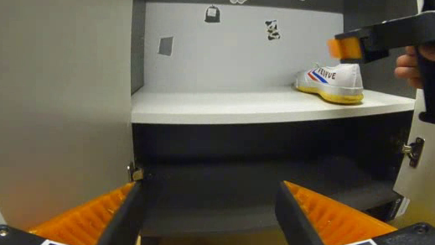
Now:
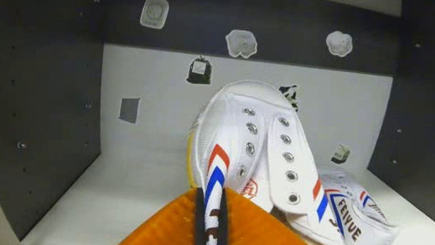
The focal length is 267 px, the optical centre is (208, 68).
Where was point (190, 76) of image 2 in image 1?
[207, 18]
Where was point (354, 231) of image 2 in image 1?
[332, 75]
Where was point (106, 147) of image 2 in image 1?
[148, 78]
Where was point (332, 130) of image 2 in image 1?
[304, 49]
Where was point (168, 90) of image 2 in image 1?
[192, 29]
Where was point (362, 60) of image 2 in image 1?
[317, 2]
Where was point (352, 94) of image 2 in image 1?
[312, 24]
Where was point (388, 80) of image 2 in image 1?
[338, 15]
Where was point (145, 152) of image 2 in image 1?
[179, 77]
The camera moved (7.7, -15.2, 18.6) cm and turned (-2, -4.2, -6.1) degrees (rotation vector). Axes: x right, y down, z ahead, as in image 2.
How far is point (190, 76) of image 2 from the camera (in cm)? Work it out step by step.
Match in image 1: (207, 18)
Lens distortion: too large to triangulate
Depth by eye ≈ 37.8 cm
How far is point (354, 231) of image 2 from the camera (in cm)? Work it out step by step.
Match in image 1: (332, 75)
Lens distortion: too large to triangulate
Depth by eye ≈ 17.3 cm
